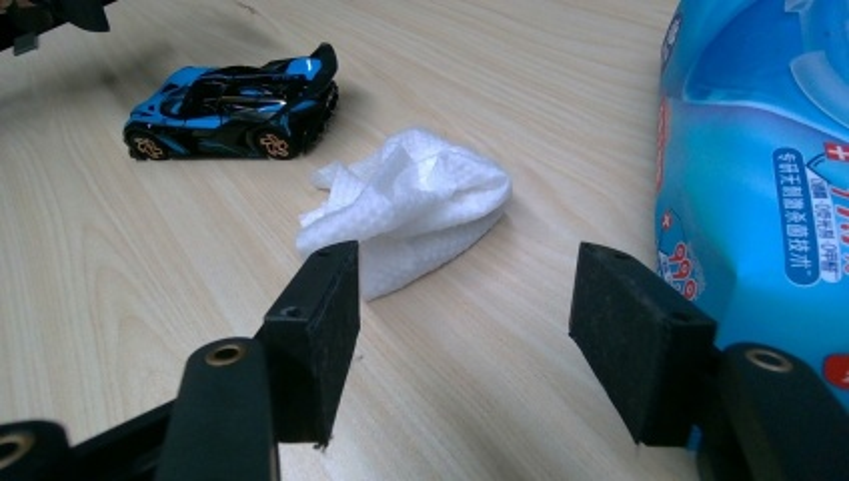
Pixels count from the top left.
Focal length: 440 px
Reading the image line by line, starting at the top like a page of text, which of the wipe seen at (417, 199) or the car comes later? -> the wipe
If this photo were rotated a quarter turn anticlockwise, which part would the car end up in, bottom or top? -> bottom
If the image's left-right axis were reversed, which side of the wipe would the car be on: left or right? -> right
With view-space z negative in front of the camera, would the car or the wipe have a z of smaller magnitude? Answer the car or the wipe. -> the wipe
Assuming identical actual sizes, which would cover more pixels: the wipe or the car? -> the wipe
